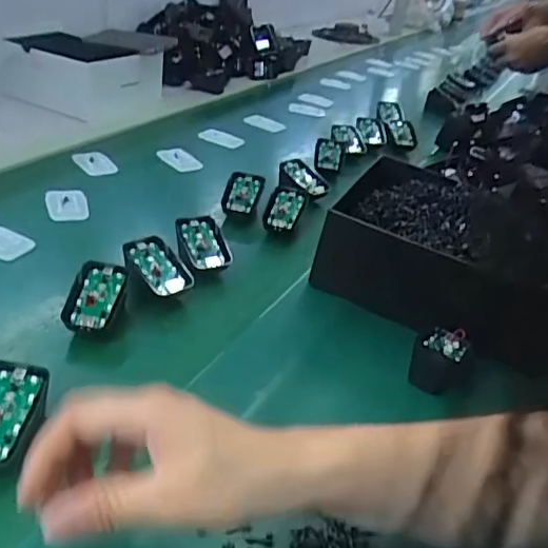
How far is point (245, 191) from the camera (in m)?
0.707
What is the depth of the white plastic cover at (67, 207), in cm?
67.8
